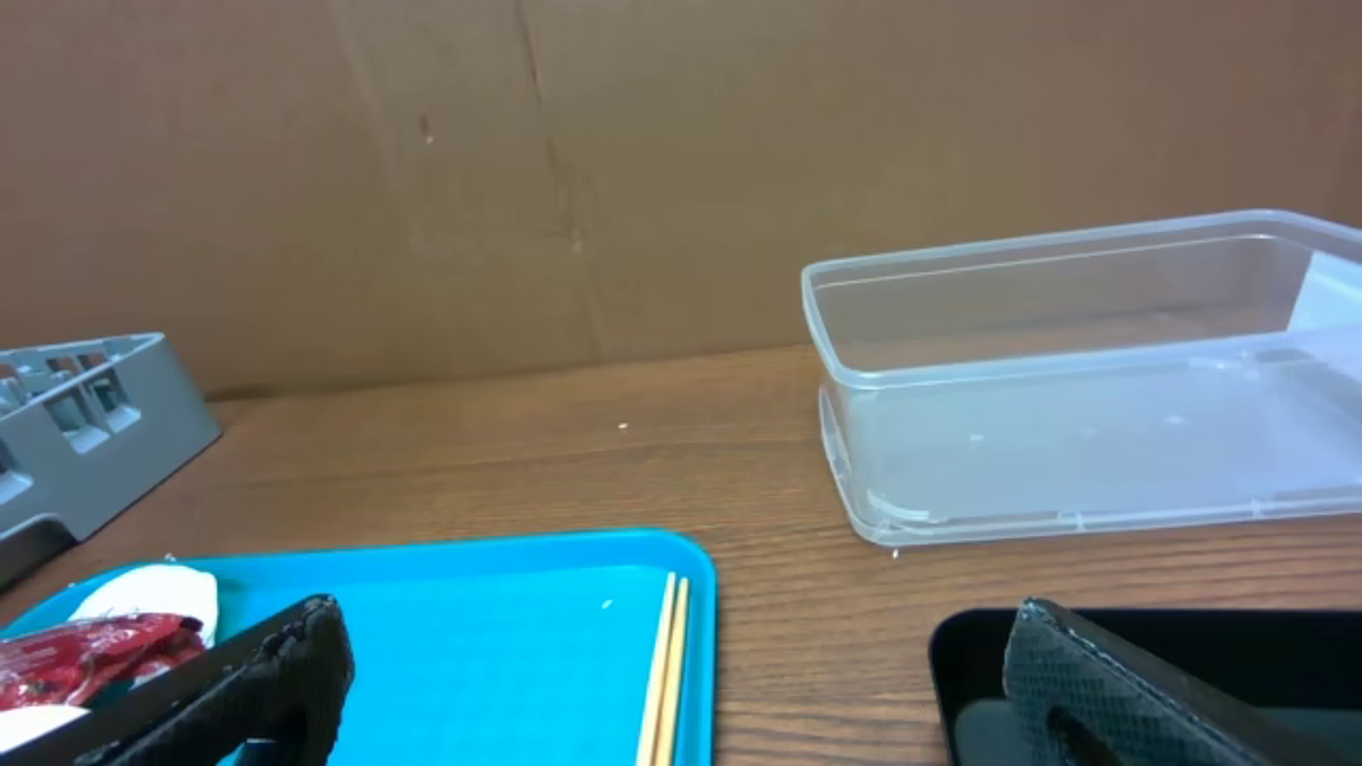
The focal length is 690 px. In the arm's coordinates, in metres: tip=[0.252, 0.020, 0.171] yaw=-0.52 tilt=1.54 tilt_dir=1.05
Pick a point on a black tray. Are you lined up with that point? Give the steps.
Black tray: pixel (1280, 658)
Spot straight below the gripper: below the picture
Gap right in the picture ≈ 0.198 m
Gap up in the picture ≈ 0.110 m
Picture right, in the arm's axes = (cos(yaw), sin(yaw)) = (cos(-0.52), sin(-0.52)) = (0.868, -0.497)
Picture up, in the arm's axes = (-sin(yaw), cos(yaw)) = (0.497, 0.868)
Move = gap right × picture right + gap up × picture up = 0.198 × (0.868, -0.497) + 0.110 × (0.497, 0.868) = (0.227, -0.003) m
New position = tip + move = (0.252, 0.020) + (0.227, -0.003) = (0.479, 0.017) m
Distance to move = √(0.227² + (-0.003)²) = 0.227 m
Lined up (within 0.02 m)? 0.227 ≥ 0.02, so no
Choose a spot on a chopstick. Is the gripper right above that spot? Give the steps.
Chopstick: pixel (669, 645)
Spot straight below the gripper: below the picture
Gap right in the picture ≈ -0.030 m
Gap up in the picture ≈ 0.166 m
Picture right, in the arm's axes = (cos(yaw), sin(yaw)) = (cos(-0.52), sin(-0.52)) = (0.868, -0.497)
Picture up, in the arm's axes = (-sin(yaw), cos(yaw)) = (0.497, 0.868)
Move = gap right × picture right + gap up × picture up = -0.030 × (0.868, -0.497) + 0.166 × (0.497, 0.868) = (0.056, 0.159) m
New position = tip + move = (0.252, 0.020) + (0.056, 0.159) = (0.308, 0.179) m
Distance to move = √(0.056² + 0.159²) = 0.169 m
Lined up (within 0.02 m)? 0.169 ≥ 0.02, so no
